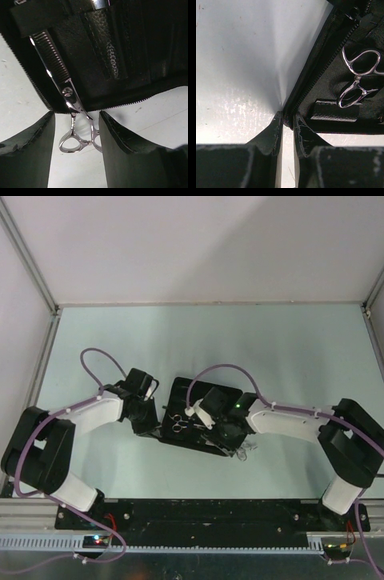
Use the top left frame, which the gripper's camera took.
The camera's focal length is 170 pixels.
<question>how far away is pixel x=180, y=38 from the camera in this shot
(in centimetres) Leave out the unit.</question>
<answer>12.3</answer>
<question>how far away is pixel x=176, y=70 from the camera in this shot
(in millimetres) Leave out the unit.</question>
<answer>137</answer>
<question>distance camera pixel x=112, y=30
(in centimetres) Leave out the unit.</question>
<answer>11.1</answer>
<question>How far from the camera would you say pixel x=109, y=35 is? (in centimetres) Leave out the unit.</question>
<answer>11.3</answer>
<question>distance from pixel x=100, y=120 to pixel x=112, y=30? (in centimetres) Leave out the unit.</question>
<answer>6.9</answer>
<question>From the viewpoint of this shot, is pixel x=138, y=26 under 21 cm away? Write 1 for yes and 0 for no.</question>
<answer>1</answer>
